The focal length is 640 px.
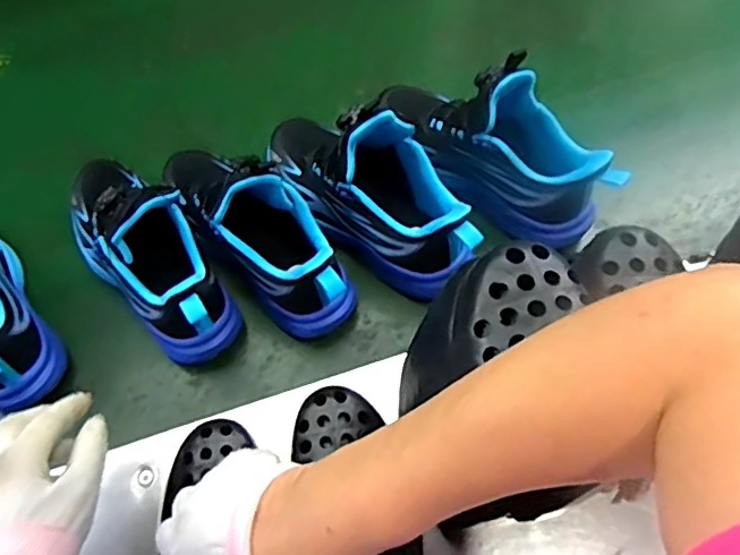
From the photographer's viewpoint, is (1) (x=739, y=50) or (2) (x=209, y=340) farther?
(1) (x=739, y=50)

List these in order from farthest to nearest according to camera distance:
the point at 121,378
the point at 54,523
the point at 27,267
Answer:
the point at 27,267 > the point at 121,378 > the point at 54,523

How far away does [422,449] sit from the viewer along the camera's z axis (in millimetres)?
280

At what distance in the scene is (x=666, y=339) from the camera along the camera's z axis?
23.2 centimetres

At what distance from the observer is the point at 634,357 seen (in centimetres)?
23.5

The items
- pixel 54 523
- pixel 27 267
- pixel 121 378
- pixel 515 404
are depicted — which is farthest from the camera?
pixel 27 267

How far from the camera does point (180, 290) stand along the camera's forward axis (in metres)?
0.502

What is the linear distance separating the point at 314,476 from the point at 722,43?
745mm

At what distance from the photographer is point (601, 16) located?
833mm

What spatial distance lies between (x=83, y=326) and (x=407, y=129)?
0.364m

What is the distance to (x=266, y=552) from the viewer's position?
314mm

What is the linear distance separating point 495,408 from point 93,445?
0.936 feet

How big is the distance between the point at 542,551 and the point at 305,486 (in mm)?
271

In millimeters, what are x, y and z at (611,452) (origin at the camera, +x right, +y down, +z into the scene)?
(89, 65, 242)

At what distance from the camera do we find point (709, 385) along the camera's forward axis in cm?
21.4

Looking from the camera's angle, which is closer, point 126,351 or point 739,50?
point 126,351

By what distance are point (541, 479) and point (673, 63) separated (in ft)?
2.213

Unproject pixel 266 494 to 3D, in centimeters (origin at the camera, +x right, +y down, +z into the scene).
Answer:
(-5.4, 11.3, 32.9)

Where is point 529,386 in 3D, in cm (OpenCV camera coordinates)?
(6.3, 4.3, 25.6)

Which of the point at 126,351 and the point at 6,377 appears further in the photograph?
the point at 126,351

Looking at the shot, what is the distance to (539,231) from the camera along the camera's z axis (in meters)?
0.631

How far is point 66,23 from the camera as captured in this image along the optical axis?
2.676 feet

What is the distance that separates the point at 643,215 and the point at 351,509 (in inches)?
19.72
